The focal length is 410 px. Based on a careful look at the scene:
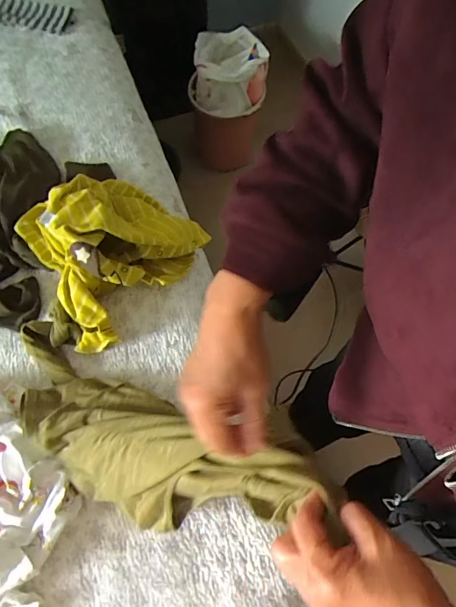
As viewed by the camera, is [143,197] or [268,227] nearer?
[268,227]

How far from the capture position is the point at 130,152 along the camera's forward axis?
881 mm

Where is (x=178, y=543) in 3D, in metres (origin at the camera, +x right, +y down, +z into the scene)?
(-0.067, 0.323, 0.553)

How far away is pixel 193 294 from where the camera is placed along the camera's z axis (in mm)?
721

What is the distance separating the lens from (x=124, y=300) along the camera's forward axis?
70.5 centimetres

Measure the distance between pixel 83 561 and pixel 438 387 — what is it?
53.4 centimetres

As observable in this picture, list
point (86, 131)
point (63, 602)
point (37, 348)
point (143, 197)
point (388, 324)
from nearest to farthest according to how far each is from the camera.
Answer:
1. point (388, 324)
2. point (63, 602)
3. point (37, 348)
4. point (143, 197)
5. point (86, 131)

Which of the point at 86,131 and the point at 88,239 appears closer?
the point at 88,239

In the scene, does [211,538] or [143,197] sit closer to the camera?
[211,538]

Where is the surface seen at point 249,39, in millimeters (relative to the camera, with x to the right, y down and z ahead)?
(73, -878, 1367)

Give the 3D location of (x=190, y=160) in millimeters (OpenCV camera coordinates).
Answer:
(-143, -538, 1546)

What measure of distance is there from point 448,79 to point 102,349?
579 mm

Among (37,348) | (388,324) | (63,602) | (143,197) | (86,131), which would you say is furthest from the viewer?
(86,131)

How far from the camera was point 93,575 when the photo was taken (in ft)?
1.746

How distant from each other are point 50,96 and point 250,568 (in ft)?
3.329

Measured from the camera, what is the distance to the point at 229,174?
161.9 centimetres

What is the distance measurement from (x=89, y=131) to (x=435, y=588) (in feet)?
3.126

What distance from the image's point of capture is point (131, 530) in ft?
1.823

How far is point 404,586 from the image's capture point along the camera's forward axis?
0.818 ft

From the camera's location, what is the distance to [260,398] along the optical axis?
33.4 centimetres

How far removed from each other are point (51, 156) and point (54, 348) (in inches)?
17.36

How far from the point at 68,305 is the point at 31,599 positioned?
0.389m

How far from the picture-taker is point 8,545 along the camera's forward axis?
520 millimetres
